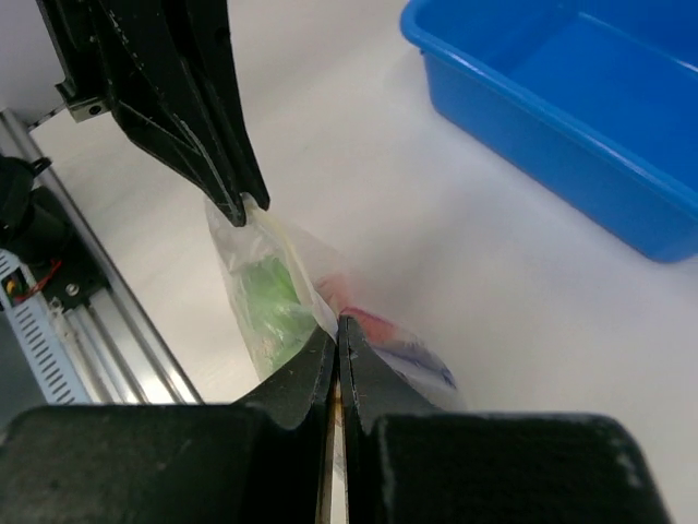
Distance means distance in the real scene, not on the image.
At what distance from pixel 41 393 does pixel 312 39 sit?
1.897ft

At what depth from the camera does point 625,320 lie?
403 mm

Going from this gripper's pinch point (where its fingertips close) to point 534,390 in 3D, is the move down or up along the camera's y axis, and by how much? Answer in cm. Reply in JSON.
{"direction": "down", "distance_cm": 9.4}

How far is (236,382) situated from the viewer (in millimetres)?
435

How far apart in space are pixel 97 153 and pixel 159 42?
52.5cm

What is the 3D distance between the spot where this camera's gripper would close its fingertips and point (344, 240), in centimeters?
33.7

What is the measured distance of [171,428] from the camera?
0.033 m

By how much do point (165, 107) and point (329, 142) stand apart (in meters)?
0.376

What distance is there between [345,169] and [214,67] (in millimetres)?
344

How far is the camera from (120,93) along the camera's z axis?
0.642ft

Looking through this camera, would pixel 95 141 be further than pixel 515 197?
Yes

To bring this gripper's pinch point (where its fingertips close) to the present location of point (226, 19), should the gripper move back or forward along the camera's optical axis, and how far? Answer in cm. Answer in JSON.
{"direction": "forward", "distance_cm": 3.3}

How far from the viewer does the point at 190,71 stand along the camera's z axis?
18.2cm

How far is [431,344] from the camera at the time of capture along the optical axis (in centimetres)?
42.0

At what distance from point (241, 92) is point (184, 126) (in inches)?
18.49

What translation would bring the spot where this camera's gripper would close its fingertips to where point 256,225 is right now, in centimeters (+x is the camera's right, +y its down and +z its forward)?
(-4.1, -4.0, 6.0)

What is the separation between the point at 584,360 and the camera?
39.3cm

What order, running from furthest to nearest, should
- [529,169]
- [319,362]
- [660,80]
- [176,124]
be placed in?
1. [660,80]
2. [529,169]
3. [176,124]
4. [319,362]

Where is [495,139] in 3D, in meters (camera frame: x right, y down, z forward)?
(0.163, -0.140, 0.472)

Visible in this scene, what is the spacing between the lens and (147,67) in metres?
0.167

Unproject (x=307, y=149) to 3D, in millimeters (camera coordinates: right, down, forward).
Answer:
(-54, -149, 546)

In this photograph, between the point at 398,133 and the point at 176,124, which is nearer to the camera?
the point at 176,124

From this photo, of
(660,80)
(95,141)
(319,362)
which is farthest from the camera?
(95,141)

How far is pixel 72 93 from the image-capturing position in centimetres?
20.1

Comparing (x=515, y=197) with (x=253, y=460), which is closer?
(x=253, y=460)

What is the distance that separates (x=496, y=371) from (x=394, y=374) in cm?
34.2

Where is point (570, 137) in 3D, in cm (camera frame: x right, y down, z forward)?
(18.8, -10.9, 35.8)
